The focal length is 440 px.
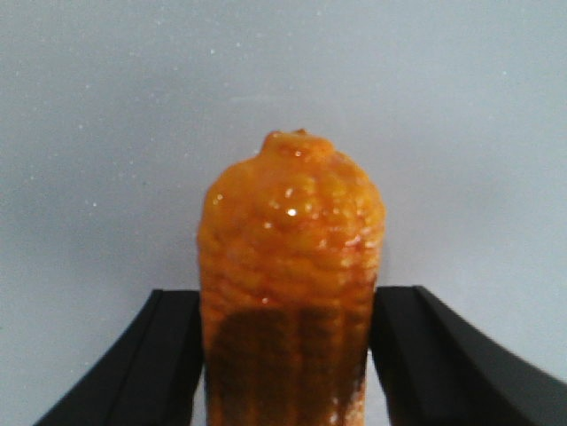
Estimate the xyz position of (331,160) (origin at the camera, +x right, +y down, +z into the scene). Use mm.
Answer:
(11, -9, 95)

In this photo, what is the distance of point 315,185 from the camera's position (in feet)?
0.29

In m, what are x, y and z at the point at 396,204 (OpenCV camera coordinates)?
(0.035, 0.001, 0.132)

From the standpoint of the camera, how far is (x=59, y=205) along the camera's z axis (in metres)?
0.13

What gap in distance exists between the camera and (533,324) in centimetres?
13.8

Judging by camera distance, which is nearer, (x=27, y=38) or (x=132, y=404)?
(x=132, y=404)

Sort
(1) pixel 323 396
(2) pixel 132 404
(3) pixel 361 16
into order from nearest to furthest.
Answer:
1. (2) pixel 132 404
2. (1) pixel 323 396
3. (3) pixel 361 16

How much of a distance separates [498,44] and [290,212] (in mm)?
84

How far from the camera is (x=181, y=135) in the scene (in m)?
0.13

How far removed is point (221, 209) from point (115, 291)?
0.07 meters

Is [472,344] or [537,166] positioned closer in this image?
[472,344]

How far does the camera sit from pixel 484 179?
0.13 meters

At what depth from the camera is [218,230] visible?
0.299 feet

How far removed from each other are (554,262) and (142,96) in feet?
0.44

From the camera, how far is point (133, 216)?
0.440 ft

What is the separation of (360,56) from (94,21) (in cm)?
7.6

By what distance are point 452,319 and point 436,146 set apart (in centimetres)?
5.6

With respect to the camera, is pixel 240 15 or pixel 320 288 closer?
pixel 320 288

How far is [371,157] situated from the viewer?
12.9 centimetres

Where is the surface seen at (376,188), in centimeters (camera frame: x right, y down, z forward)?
(2.9, -0.4, 13.2)

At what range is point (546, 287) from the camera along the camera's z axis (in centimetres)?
13.5

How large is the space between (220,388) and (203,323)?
0.58 inches

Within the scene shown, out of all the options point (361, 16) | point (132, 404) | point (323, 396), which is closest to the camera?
point (132, 404)
